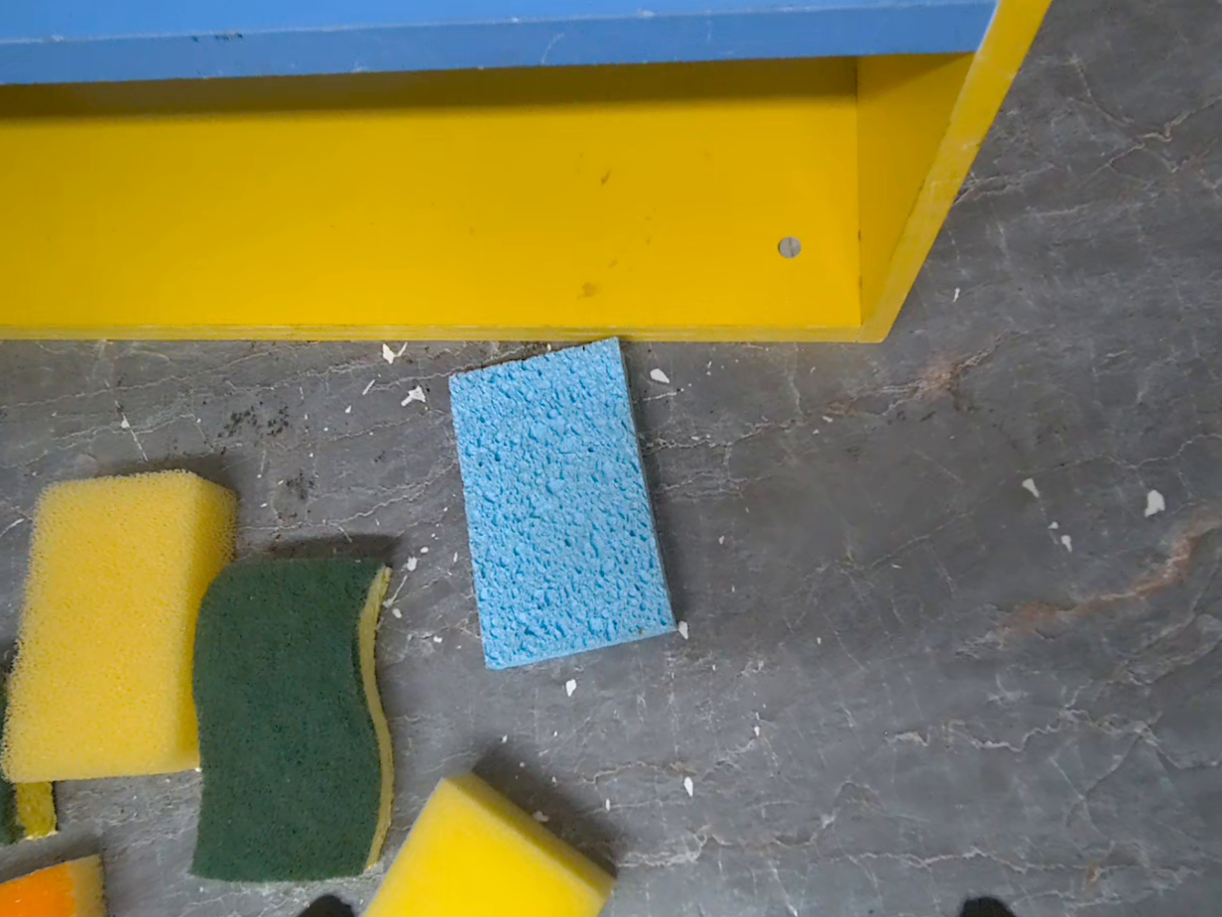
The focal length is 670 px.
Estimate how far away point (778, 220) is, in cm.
29.4
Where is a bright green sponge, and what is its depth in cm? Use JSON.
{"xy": [293, 732], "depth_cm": 25.1}
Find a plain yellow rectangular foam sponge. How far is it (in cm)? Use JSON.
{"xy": [491, 898], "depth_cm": 22.9}
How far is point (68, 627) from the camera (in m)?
0.265
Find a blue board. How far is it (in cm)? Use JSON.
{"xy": [15, 17], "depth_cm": 17.4}
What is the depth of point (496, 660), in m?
0.263
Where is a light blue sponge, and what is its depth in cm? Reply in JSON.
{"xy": [570, 576], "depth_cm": 26.9}
